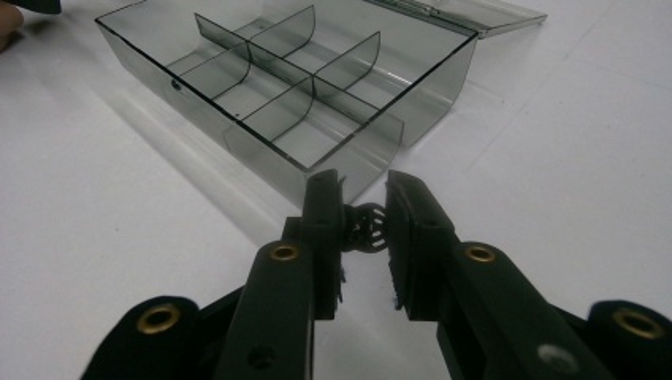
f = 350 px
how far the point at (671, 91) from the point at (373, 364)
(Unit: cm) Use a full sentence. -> The direct distance between the point at (671, 91) and the point at (373, 364) works out to 23.9 centimeters.
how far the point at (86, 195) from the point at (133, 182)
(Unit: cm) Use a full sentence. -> The direct distance between the point at (86, 195) and the point at (133, 182) works out to 2.4 centimeters.
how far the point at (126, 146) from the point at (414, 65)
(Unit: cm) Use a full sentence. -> The direct distance between the point at (126, 146) and the point at (414, 65) works out to 18.0 centimeters.
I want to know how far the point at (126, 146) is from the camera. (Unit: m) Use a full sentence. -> Measured from the camera, the point at (126, 146) is 0.199 meters away.
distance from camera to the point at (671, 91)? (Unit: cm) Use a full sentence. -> The point at (671, 91) appears at a camera distance of 20.6 centimeters.
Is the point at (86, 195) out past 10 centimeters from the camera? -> yes
